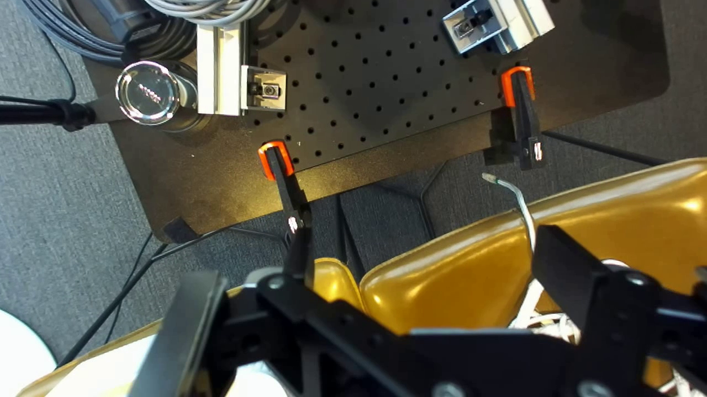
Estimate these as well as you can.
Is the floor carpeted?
Yes, the floor looks carpeted.
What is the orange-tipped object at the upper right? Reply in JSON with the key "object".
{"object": "clamp"}
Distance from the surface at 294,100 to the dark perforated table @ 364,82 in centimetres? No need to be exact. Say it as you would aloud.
eight centimetres
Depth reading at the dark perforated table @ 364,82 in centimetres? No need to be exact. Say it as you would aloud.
forty-five centimetres
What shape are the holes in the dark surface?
Small and round.
